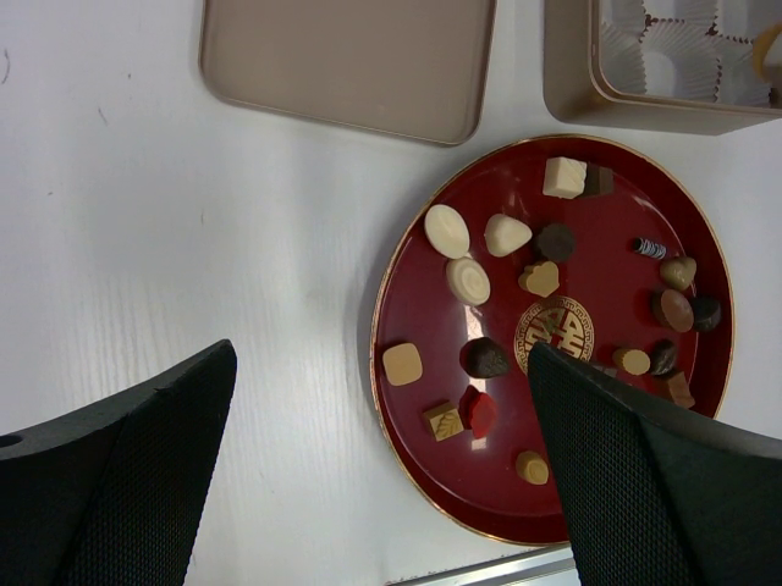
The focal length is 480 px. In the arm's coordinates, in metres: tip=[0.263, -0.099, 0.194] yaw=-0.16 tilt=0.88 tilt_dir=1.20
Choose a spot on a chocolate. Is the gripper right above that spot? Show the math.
Chocolate: pixel (555, 243)
Spot straight below the gripper: (318, 316)
Offset right in the image ≈ 0.165 m
Offset up in the image ≈ 0.051 m
Image right, in the arm's axes = (cos(yaw), sin(yaw)) = (cos(-0.16), sin(-0.16)) = (0.987, -0.159)
Image up, in the arm's axes = (-sin(yaw), cos(yaw)) = (0.159, 0.987)
Move = offset right * image right + offset up * image up = 0.165 * (0.987, -0.159) + 0.051 * (0.159, 0.987) = (0.171, 0.024) m
New position = tip + move = (0.263, -0.099) + (0.171, 0.024) = (0.434, -0.075) m
Distance to move = sqrt(0.171^2 + 0.024^2) = 0.173 m
Lined up (within 0.02 m)? 0.173 >= 0.02, so no
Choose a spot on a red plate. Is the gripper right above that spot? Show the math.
Red plate: pixel (466, 475)
Spot straight below the gripper: (318, 316)
Offset right in the image ≈ 0.109 m
Offset up in the image ≈ -0.120 m
Image right, in the arm's axes = (cos(yaw), sin(yaw)) = (cos(-0.16), sin(-0.16)) = (0.987, -0.159)
Image up, in the arm's axes = (-sin(yaw), cos(yaw)) = (0.159, 0.987)
Move = offset right * image right + offset up * image up = 0.109 * (0.987, -0.159) + (-0.120) * (0.159, 0.987) = (0.089, -0.136) m
New position = tip + move = (0.263, -0.099) + (0.089, -0.136) = (0.352, -0.235) m
Distance to move = sqrt(0.089^2 + (-0.136)^2) = 0.163 m
Lined up (within 0.02 m)? 0.163 >= 0.02, so no
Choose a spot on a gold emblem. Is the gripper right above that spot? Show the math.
Gold emblem: pixel (557, 320)
Spot straight below the gripper: (318, 316)
Offset right in the image ≈ 0.181 m
Offset up in the image ≈ -0.005 m
Image right, in the arm's axes = (cos(yaw), sin(yaw)) = (cos(-0.16), sin(-0.16)) = (0.987, -0.159)
Image up, in the arm's axes = (-sin(yaw), cos(yaw)) = (0.159, 0.987)
Move = offset right * image right + offset up * image up = 0.181 * (0.987, -0.159) + (-0.005) * (0.159, 0.987) = (0.178, -0.034) m
New position = tip + move = (0.263, -0.099) + (0.178, -0.034) = (0.441, -0.133) m
Distance to move = sqrt(0.178^2 + (-0.034)^2) = 0.181 m
Lined up (within 0.02 m)? 0.181 >= 0.02, so no
